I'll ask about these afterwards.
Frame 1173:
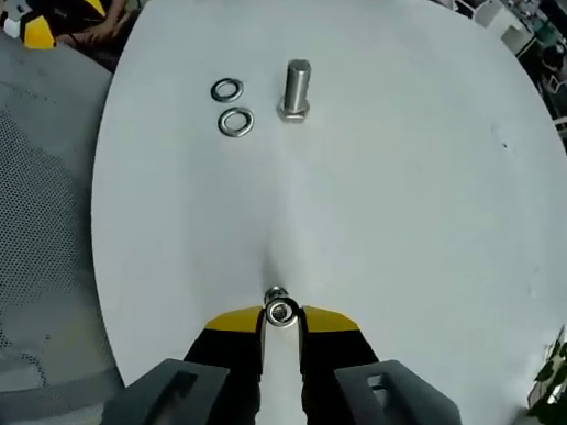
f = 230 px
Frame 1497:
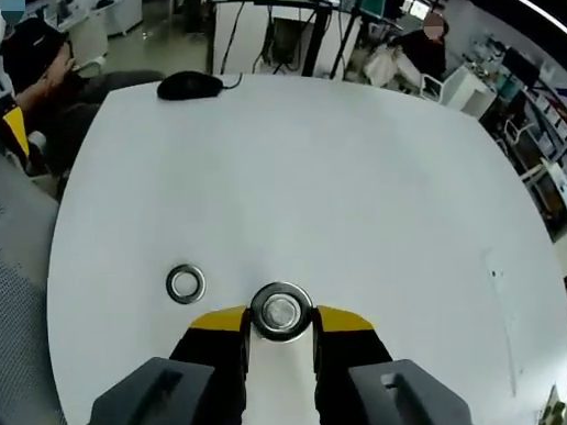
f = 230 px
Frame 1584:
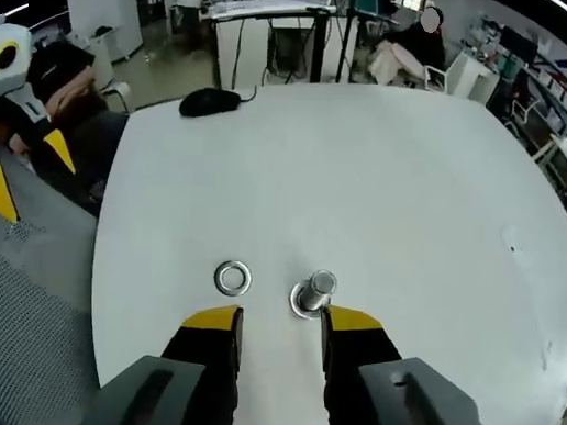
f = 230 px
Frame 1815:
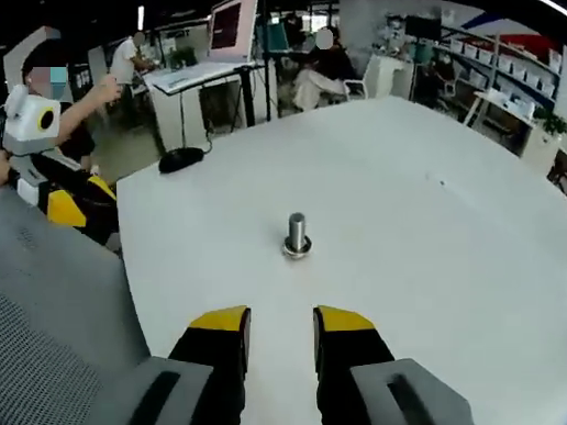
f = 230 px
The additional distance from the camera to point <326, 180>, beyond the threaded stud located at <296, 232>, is 16.0 cm.
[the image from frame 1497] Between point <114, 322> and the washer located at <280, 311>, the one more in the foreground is the washer located at <280, 311>.
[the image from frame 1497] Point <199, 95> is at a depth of 33.1 cm.
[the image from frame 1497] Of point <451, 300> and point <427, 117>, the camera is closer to point <451, 300>.
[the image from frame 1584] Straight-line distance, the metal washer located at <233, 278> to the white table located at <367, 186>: 20.5 cm.
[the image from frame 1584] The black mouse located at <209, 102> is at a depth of 36.3 cm.
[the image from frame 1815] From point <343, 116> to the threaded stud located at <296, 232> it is 57.8 cm.
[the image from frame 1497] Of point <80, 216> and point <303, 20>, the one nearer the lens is point <80, 216>.
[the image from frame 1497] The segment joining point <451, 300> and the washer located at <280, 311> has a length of 24.3 cm.
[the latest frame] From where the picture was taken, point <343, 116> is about 70.6 cm away.
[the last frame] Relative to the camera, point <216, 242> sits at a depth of 33.6 cm.
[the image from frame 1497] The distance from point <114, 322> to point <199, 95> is 34.4 cm.
